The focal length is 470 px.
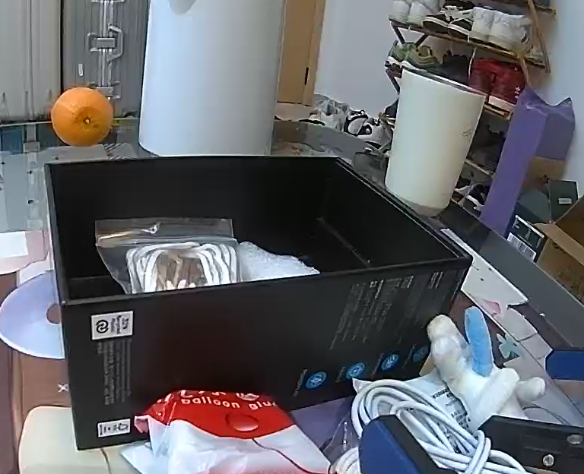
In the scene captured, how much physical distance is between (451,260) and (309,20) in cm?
270.3

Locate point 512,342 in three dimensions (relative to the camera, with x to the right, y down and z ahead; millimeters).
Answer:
(155, 66, 289)

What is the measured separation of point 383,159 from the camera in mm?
595

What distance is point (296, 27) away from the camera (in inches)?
100.91

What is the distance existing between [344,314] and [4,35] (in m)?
1.872

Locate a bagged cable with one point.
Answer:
(176, 257)

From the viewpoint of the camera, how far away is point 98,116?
1.378 feet

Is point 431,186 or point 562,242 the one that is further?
point 562,242

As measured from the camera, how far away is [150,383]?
0.492ft

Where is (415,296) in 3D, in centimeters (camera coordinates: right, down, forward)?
(5.5, 2.4, 19.8)

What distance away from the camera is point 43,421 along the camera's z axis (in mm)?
159

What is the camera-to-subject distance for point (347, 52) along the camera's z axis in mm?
2480

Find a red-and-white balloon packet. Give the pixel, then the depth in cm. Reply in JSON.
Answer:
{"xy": [245, 466], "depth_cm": 11.9}

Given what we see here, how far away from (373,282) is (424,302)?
40 millimetres

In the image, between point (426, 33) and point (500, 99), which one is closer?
point (500, 99)

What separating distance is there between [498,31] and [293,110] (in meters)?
1.424

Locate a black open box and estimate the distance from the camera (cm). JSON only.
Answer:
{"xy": [230, 345], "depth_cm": 15.7}

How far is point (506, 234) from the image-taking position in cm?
144.8

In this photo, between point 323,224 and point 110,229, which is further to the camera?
point 323,224

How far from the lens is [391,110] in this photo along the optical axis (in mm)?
1987
